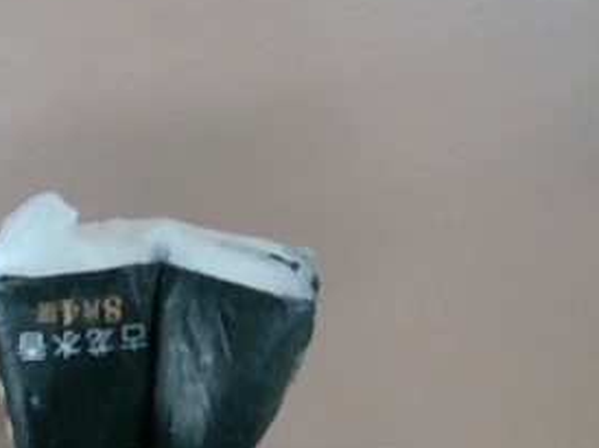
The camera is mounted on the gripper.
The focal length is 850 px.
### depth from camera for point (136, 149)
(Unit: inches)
15.5in

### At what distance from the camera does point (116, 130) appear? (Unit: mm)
392mm

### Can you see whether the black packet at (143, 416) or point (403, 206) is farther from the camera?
Point (403, 206)

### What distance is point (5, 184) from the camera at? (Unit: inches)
15.7in

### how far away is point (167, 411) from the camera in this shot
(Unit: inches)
4.5in

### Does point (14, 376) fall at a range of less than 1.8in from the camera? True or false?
False

